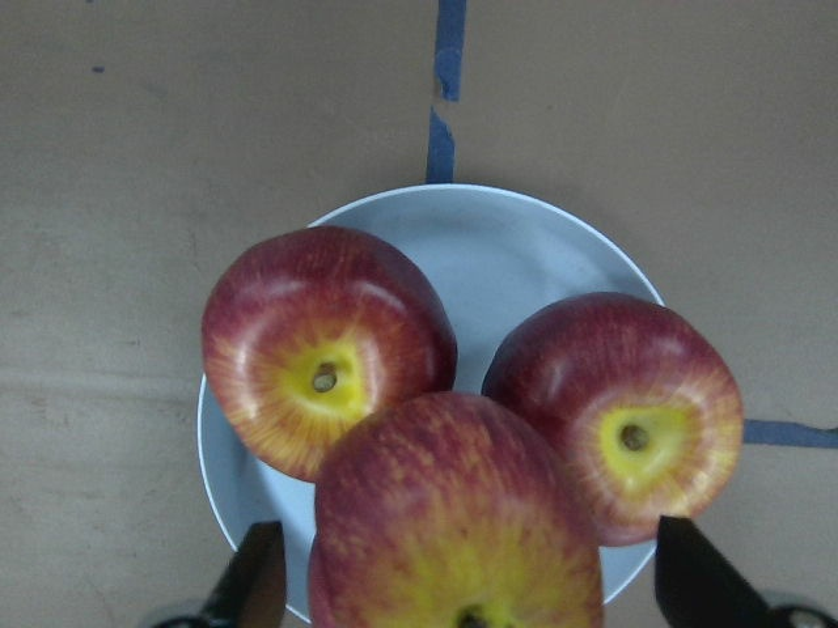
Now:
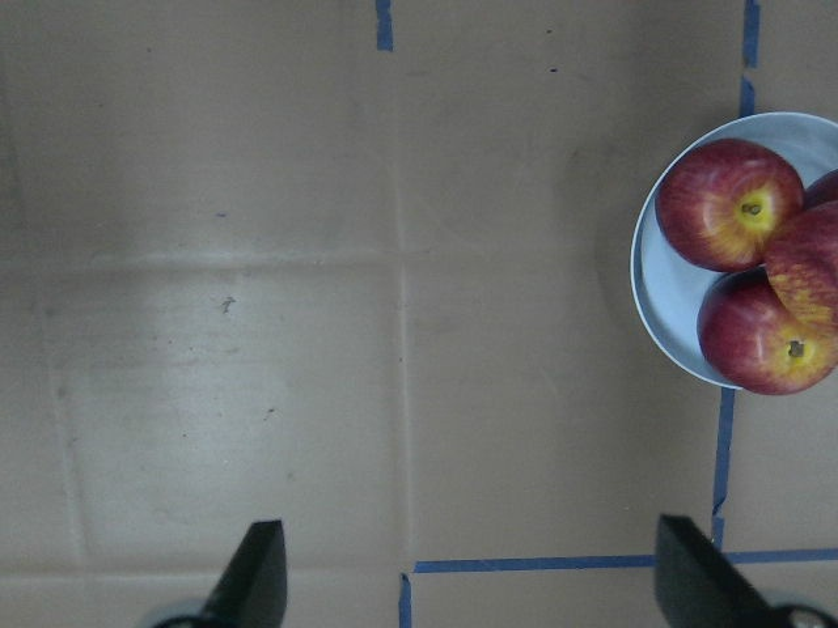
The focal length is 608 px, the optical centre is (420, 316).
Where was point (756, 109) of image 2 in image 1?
[455, 171]
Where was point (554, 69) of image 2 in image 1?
[100, 69]
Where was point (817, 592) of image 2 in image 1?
out of view
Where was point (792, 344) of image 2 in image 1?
out of view
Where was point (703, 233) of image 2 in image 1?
[229, 416]
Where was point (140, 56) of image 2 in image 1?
out of view
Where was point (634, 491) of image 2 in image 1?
out of view
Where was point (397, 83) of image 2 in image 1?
out of view
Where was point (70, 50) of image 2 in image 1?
out of view
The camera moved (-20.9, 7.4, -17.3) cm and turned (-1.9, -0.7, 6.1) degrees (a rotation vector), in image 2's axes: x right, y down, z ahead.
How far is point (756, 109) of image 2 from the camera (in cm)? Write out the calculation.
Match in image 1: (455, 171)
Lens distortion: small
Without the rotation = (455, 171) rotated by (1.9, 0.7, -6.1) degrees = (446, 146)
Parallax in x = 446 - 756 = -310 px
Pixels from centre = 446 - 420 = 26 px
Depth = (focal length * move right - pixels from centre * move ahead) / parallax = (608 * (-20.9) - 26 * (-17.3)) / (-310) = (-12707.2 - (-449.8)) / (-310) = -12257.4 / (-310) = 39.5 cm
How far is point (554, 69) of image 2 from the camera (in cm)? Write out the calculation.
Match in image 1: (100, 69)
Lens distortion: small
Without the rotation = (100, 69) rotated by (1.9, 0.7, -6.1) degrees = (80, 82)
Parallax in x = 80 - 554 = -474 px
Pixels from centre = 80 - 420 = -340 px
Depth = (focal length * move right - pixels from centre * move ahead) / parallax = (608 * (-20.9) - (-340) * (-17.3)) / (-474) = (-12707.2 - 5882) / (-474) = -18589.2 / (-474) = 39.2 cm
